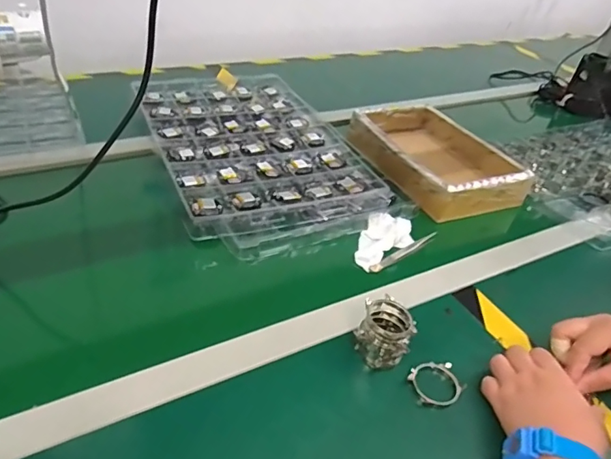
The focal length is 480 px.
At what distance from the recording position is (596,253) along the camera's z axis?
71.9 centimetres

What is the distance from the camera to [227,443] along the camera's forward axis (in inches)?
15.81

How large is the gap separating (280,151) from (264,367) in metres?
0.411

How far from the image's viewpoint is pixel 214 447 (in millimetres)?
398

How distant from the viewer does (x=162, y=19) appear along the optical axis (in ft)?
6.098

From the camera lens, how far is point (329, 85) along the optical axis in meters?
1.372

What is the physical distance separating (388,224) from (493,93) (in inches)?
27.48

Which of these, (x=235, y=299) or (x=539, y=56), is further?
(x=539, y=56)

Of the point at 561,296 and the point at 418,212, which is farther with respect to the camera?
the point at 418,212

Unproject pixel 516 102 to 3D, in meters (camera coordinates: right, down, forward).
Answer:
(0.527, -0.319, 1.239)

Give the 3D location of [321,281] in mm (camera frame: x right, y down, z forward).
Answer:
(35, 121, 1112)

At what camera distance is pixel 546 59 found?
159.6 cm

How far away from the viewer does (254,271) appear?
107.1 centimetres

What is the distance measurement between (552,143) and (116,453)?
3.115 ft

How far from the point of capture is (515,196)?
2.553ft

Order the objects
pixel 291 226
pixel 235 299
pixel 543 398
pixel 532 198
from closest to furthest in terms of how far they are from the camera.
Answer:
pixel 543 398
pixel 291 226
pixel 532 198
pixel 235 299

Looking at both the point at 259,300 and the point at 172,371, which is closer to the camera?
the point at 172,371

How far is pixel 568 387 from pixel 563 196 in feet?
1.548

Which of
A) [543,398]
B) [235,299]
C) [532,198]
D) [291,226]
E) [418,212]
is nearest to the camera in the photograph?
[543,398]

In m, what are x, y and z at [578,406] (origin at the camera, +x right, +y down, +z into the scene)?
(0.237, 0.154, 0.431)

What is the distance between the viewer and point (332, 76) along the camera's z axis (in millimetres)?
1364

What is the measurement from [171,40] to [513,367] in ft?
6.302

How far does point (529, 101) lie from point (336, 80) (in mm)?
506
